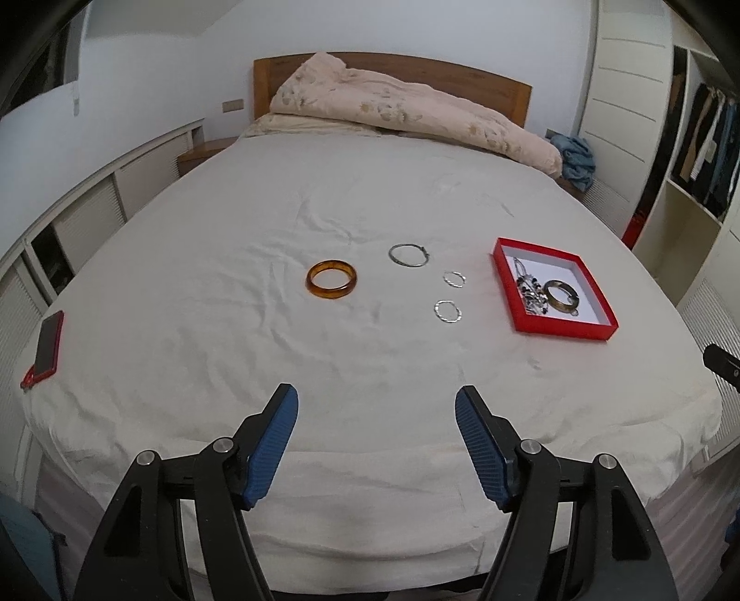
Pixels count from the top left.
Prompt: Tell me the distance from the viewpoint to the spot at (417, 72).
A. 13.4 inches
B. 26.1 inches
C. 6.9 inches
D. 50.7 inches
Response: D

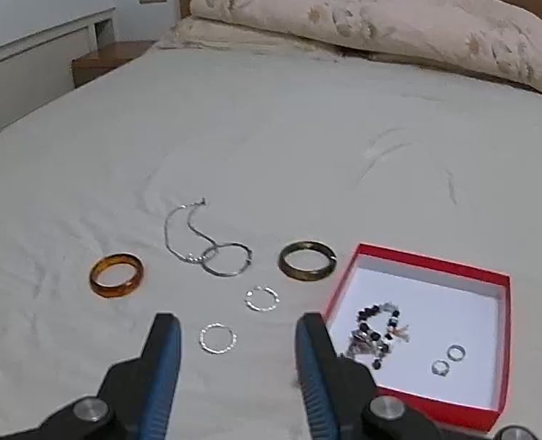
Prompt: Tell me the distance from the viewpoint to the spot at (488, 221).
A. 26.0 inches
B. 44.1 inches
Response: A

